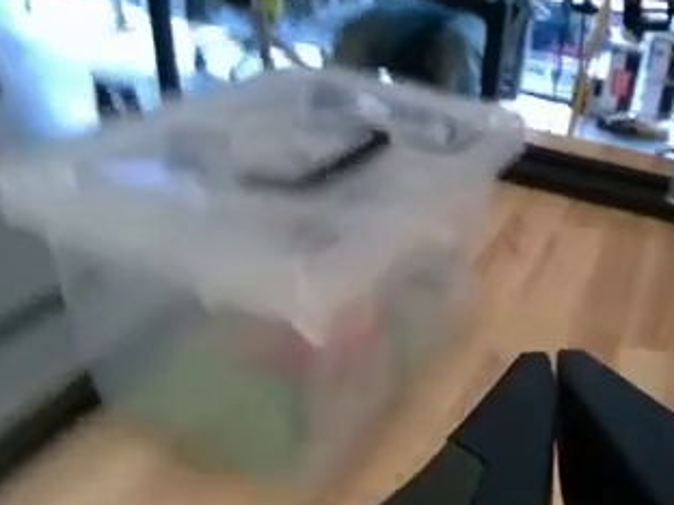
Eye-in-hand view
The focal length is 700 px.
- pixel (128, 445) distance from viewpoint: 42.9cm
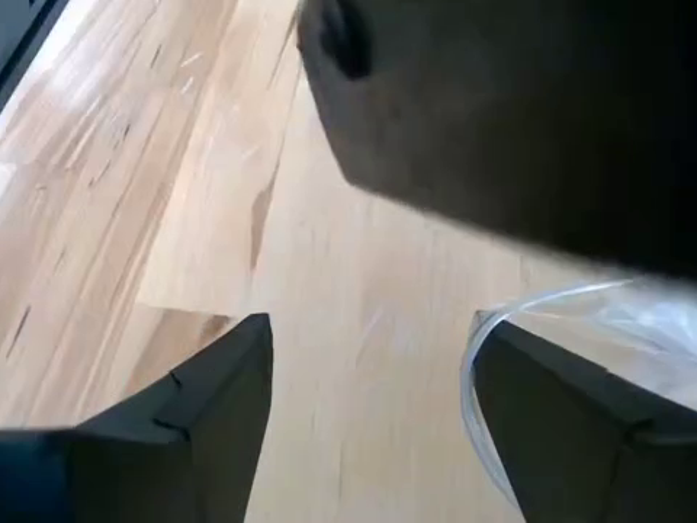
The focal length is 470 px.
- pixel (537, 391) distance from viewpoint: 7.9cm
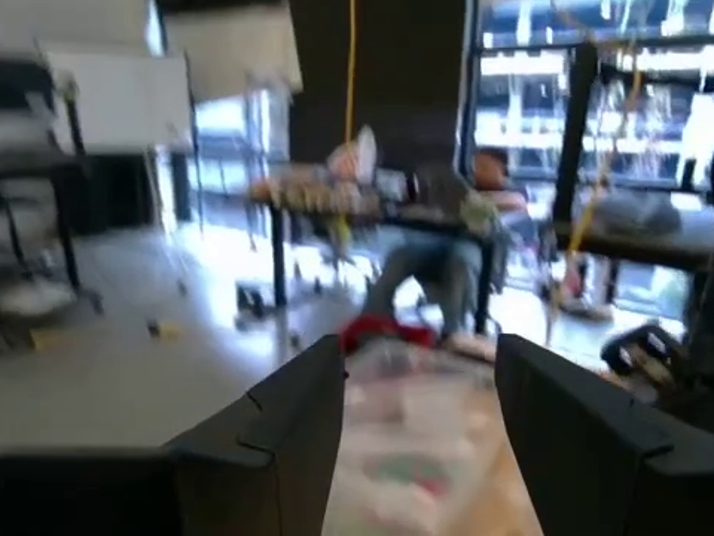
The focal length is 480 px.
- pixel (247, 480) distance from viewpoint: 5.0cm
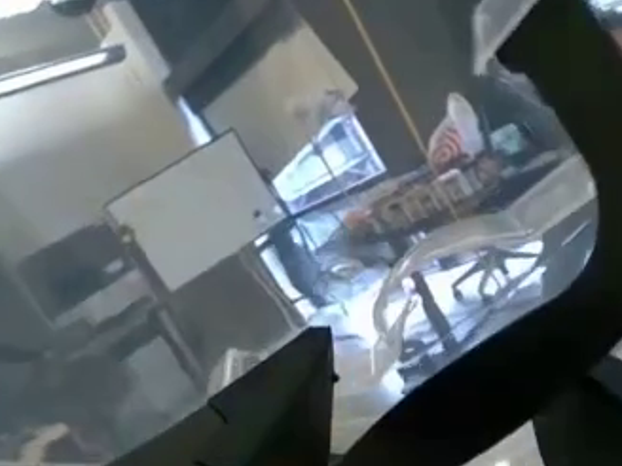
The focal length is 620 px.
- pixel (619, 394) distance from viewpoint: 7.4cm
